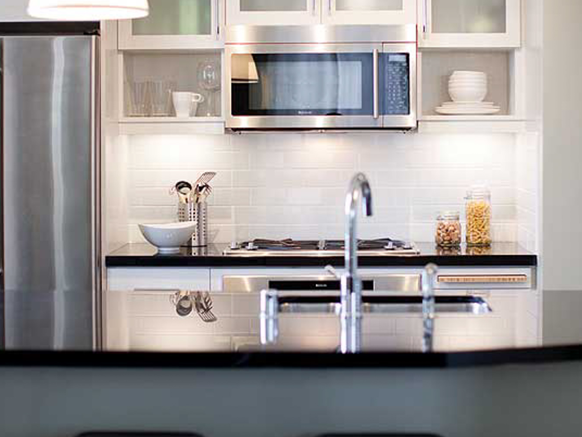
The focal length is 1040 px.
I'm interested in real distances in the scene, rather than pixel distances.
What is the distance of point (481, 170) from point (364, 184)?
2.41 m

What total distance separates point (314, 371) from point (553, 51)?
7.41 ft

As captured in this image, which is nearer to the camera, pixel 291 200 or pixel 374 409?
pixel 374 409

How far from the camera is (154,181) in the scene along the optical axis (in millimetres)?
4999

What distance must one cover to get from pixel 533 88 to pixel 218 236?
1.63m

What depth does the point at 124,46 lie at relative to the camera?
460 centimetres

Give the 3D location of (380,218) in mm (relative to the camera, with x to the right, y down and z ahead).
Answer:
(432, 1, 4977)

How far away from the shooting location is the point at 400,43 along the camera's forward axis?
14.7ft

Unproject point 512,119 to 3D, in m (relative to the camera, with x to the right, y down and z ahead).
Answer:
(0.98, -0.44, 4.59)

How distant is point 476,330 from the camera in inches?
100

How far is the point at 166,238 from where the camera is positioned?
456 cm

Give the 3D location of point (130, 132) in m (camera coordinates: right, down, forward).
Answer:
(-0.72, -0.39, 4.66)

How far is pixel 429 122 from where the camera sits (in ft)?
15.2

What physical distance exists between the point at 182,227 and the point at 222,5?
1004 mm

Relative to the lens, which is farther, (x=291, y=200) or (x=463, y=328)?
(x=291, y=200)

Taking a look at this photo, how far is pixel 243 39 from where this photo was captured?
4509mm

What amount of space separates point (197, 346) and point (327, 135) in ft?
8.77

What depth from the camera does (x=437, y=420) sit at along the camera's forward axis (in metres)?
2.52

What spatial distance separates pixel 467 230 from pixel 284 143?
96 cm

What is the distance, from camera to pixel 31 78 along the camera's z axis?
425 centimetres

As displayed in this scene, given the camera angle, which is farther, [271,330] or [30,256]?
[30,256]
